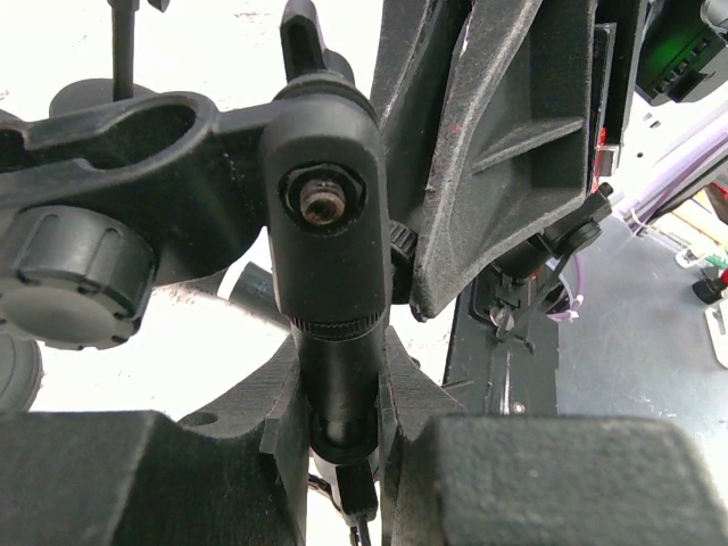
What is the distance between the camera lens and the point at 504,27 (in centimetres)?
10.1

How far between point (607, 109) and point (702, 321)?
68.5 centimetres

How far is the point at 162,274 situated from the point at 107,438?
4.0 centimetres

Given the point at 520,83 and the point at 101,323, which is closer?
the point at 101,323

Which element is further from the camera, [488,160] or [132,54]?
[132,54]

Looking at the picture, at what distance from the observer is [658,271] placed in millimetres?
696

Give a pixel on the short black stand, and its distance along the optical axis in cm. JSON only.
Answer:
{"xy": [330, 239], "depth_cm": 6.2}

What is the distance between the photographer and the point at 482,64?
101mm

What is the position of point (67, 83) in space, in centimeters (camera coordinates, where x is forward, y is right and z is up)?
(42.1, -28.7, 18.6)

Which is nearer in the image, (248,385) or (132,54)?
(248,385)

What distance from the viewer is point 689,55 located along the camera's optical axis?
20.5 centimetres

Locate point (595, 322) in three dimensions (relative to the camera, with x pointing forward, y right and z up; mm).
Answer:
(550, 283, -55)

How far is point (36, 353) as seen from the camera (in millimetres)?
276

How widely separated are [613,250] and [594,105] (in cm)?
62.6

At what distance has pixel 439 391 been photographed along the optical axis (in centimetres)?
8.8

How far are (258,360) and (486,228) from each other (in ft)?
0.853

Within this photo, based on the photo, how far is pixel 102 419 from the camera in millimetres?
34

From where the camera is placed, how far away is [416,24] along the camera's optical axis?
0.377ft
